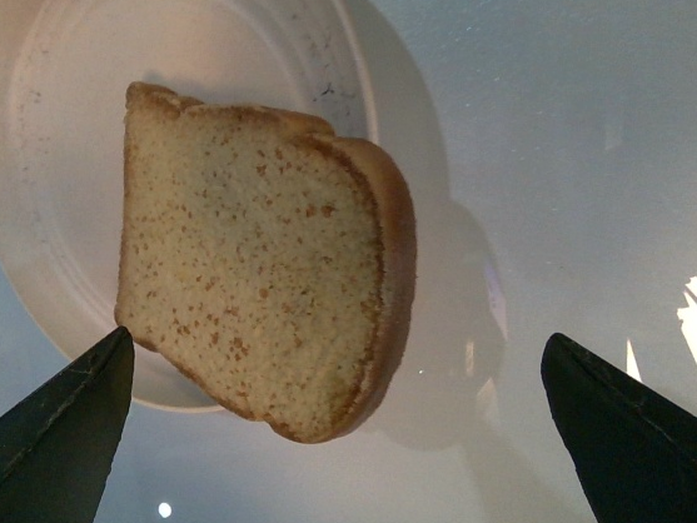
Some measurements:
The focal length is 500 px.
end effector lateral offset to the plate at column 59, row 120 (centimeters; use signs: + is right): -13.5
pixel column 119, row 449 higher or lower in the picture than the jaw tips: lower
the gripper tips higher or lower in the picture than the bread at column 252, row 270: lower
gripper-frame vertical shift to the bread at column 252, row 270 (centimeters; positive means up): -2.8
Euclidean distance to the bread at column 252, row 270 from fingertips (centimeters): 7.9
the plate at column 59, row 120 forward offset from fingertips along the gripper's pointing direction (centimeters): 18.3
